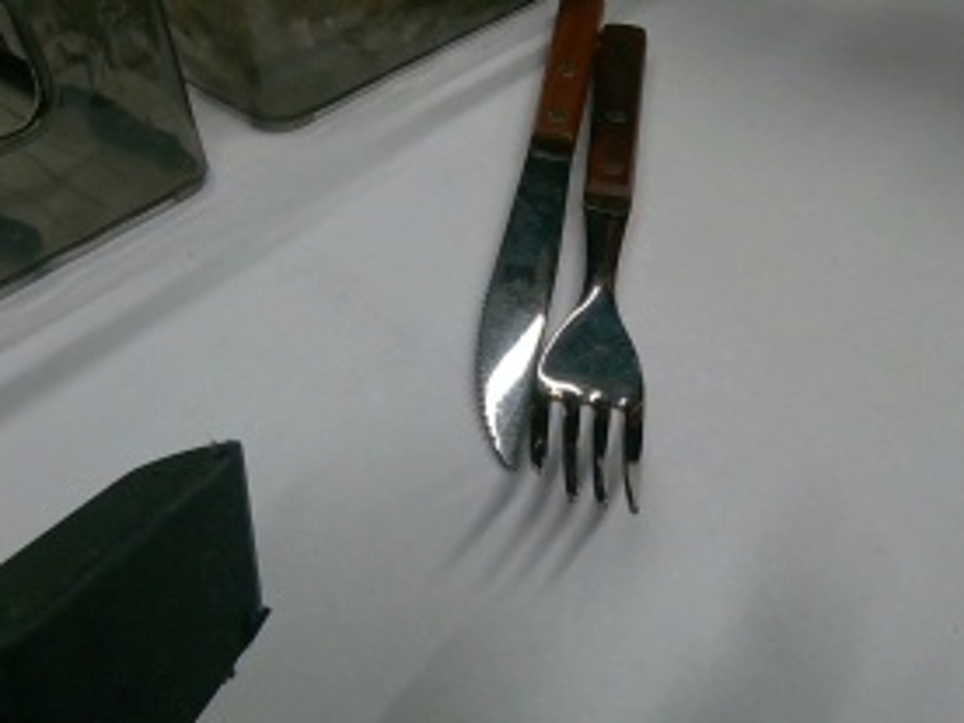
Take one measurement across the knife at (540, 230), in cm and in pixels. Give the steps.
Physical size ≈ 1.4 cm
Endpoints: (506, 224), (561, 235)
Apparent size = √((561 - 506)² + (235 - 224)²) = 56 px
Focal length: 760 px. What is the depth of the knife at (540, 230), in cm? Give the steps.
Depth = focal length · physical size / apparent size = 760 · 1.4 / 56 = 19.0 cm
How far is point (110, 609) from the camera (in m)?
0.061
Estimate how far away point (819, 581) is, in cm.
14.6
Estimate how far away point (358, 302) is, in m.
0.179
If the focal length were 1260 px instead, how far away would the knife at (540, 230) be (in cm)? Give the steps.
Depth = focal length · physical size / apparent size = 1260 · 1.4 / 56 = 31.5 cm
